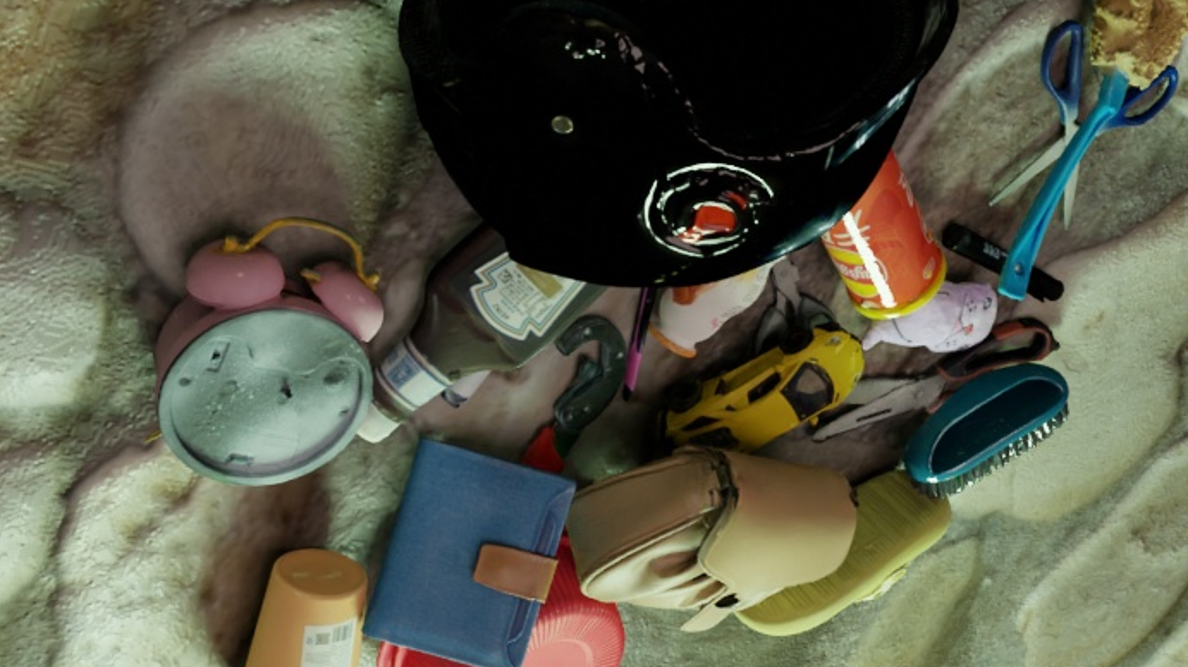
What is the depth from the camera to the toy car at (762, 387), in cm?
108.8
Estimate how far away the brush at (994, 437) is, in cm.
119.7
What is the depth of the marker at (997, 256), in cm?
116.5
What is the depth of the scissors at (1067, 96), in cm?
112.5
